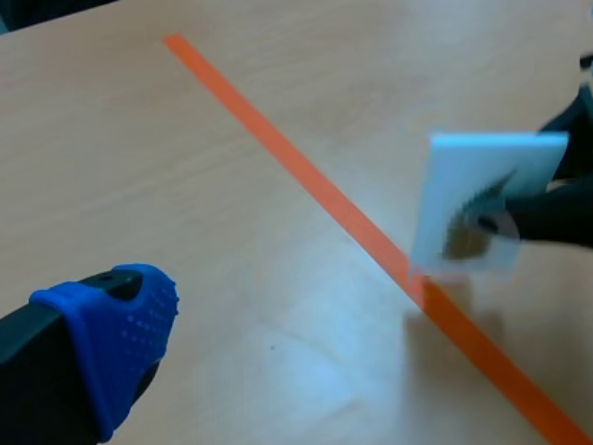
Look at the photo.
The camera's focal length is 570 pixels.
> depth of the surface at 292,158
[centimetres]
I'd estimate 43.9 cm.
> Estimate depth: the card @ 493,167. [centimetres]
I'd estimate 26.9 cm.
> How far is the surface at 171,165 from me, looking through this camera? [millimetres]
About 440 mm.
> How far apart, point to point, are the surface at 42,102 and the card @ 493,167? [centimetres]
Somewhere around 38.9 cm.
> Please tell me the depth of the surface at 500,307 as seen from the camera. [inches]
It's 13.4 in away.
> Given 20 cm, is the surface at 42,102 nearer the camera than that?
No
